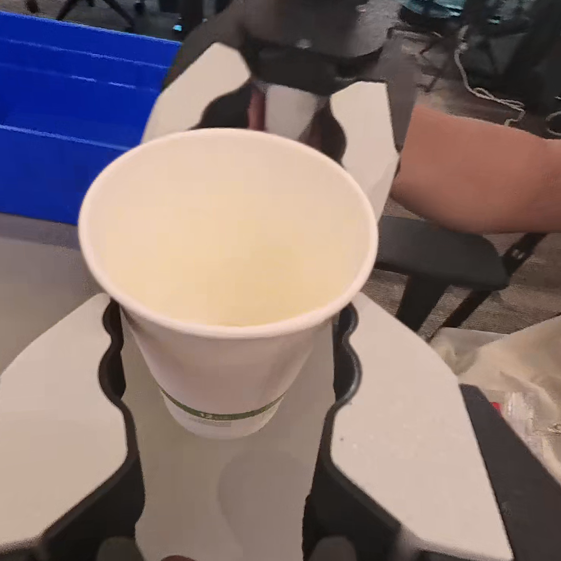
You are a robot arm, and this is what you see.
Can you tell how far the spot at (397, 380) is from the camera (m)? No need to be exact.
About 0.09 m
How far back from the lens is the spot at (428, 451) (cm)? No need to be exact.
About 7 cm
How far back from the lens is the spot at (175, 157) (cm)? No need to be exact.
About 15 cm
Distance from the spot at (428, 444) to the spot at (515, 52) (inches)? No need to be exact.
About 127 in
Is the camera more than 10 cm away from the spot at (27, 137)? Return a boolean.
True
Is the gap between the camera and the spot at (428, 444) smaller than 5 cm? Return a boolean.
False
